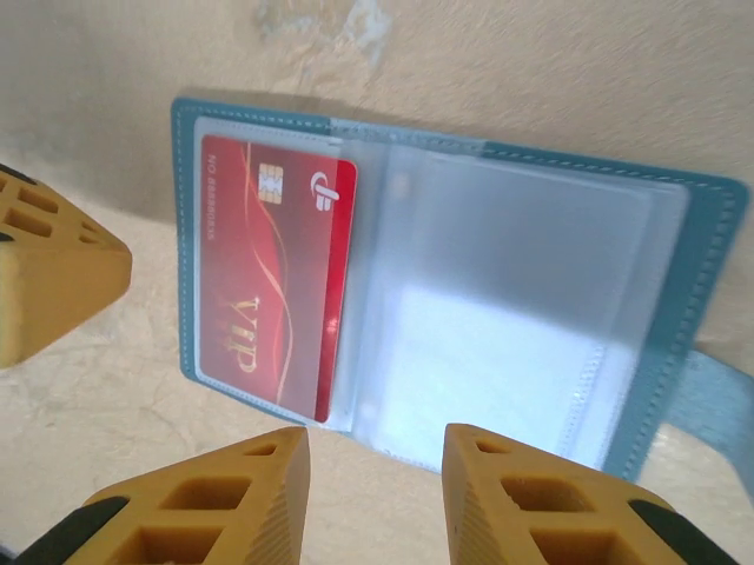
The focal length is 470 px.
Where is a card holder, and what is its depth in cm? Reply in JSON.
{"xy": [530, 285], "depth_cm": 12.4}
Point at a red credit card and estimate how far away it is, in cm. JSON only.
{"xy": [276, 205], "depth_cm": 13.9}
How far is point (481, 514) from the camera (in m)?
0.064
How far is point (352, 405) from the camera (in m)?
0.150
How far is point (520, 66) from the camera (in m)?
0.113
